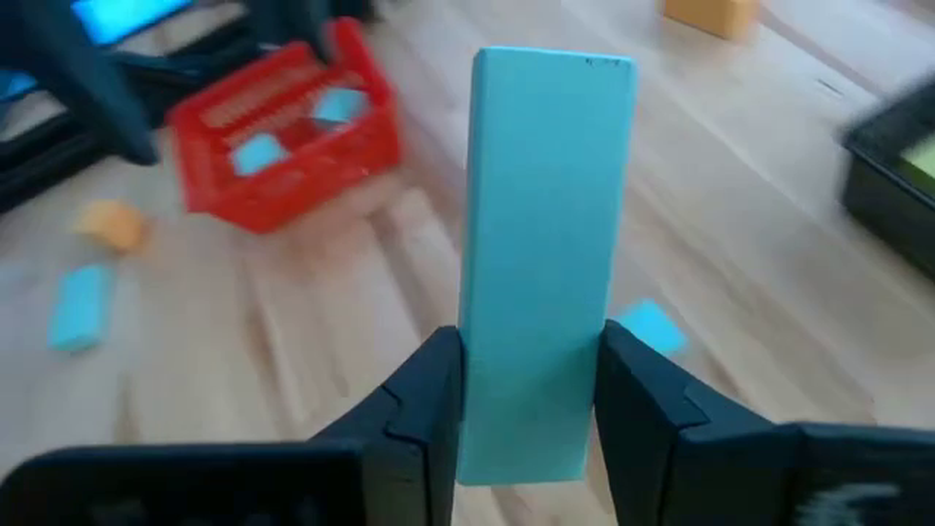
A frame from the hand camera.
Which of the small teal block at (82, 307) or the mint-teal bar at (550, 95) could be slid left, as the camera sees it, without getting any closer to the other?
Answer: the small teal block
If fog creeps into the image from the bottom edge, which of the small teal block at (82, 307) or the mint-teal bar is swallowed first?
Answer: the small teal block
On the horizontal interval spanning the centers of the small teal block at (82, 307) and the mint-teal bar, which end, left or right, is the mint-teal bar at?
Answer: right
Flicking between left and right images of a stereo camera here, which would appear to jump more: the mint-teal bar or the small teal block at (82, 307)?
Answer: the mint-teal bar
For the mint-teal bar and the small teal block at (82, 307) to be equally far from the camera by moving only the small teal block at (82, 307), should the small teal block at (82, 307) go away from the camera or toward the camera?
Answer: toward the camera
